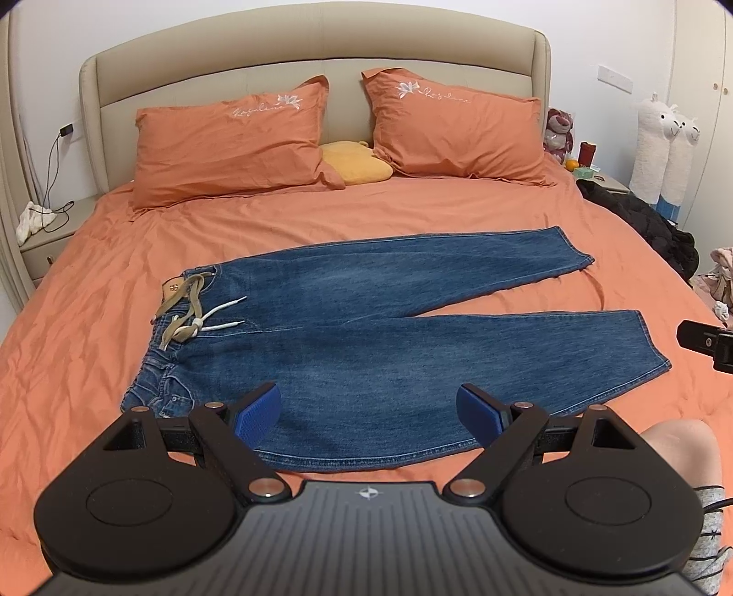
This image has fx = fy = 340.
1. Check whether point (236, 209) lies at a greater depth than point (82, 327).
Yep.
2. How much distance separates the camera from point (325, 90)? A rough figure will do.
100 cm.
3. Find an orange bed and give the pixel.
(92, 294)
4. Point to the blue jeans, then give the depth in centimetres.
(367, 339), 55 cm
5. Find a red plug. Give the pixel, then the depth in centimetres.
Not in view.
